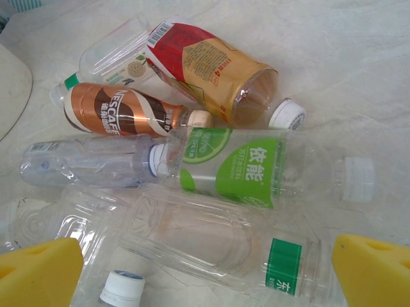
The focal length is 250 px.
To line the gripper up with the red-and-gold bottle at x=211, y=64, it should move 0.01 m to the right and 0.05 m up.
If you compare the brown coffee bottle at x=122, y=112 and the lime-green-labelled bottle at x=243, y=166, the one nearest the gripper jaws is the lime-green-labelled bottle.
In the pointing direction, the distance still to close between the jaws and the red-and-gold bottle at x=211, y=64 is 0.17 m.
